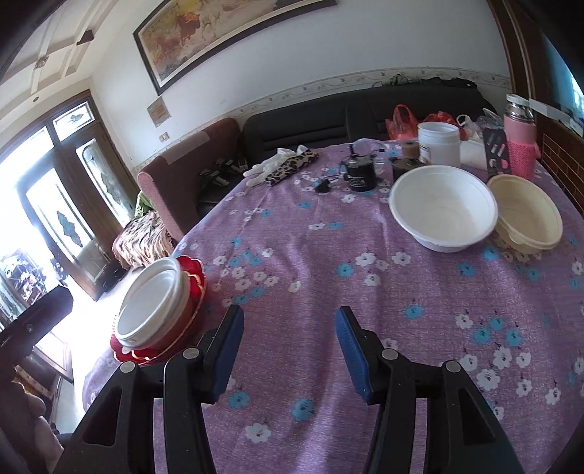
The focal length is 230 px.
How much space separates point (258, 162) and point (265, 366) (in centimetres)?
160.6

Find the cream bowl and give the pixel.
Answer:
(526, 215)

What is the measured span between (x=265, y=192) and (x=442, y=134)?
416 mm

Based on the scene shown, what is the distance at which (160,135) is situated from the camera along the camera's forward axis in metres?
2.08

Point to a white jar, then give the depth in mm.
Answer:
(438, 142), 287 mm

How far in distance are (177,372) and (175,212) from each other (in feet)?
4.78

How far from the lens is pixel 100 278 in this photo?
88.42 inches

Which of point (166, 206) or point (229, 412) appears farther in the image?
point (166, 206)

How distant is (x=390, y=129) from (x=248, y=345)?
1170 millimetres

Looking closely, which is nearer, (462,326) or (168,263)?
(462,326)

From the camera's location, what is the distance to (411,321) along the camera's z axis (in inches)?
7.88

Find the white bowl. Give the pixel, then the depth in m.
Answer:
(442, 210), 0.277 m

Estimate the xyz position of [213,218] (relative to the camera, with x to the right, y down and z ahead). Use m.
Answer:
(-0.180, -0.078, 0.514)

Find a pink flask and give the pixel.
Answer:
[520,135]

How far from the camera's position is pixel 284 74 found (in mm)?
1328

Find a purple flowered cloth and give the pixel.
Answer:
(329, 263)

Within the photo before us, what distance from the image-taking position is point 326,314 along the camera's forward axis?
242 millimetres

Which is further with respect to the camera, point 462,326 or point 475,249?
point 475,249

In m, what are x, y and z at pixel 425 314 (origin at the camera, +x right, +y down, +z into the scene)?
(0.143, 0.067, 0.197)

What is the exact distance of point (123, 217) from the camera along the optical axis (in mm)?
2626

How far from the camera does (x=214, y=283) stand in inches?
13.66

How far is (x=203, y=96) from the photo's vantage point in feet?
5.31
